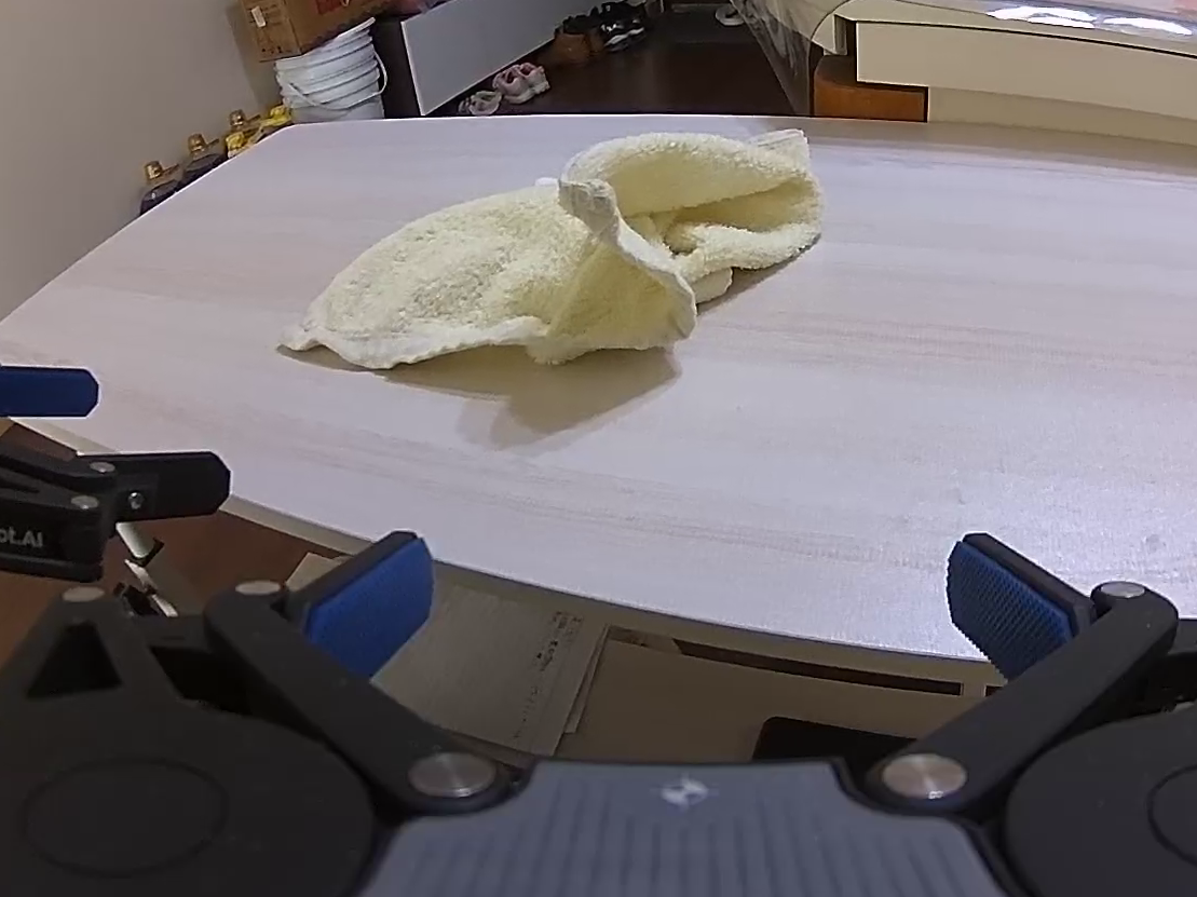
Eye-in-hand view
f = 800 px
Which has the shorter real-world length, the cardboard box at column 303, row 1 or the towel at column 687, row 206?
towel
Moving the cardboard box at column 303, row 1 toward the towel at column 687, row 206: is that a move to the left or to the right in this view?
right
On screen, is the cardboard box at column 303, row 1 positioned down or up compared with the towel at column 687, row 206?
up
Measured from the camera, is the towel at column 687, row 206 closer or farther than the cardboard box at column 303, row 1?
closer
